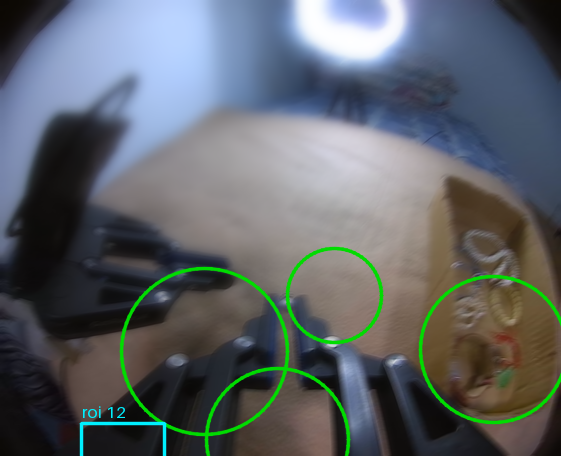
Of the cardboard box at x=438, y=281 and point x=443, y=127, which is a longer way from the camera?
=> point x=443, y=127
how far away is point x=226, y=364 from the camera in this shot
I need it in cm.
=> 6.1
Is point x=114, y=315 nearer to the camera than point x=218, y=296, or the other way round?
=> point x=114, y=315
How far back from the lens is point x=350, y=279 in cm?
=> 18.4
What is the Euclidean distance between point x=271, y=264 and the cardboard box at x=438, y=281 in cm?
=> 15.1
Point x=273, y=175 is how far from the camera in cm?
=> 30.2
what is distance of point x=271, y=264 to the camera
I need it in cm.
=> 20.2
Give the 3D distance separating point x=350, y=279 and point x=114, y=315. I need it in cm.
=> 17.8
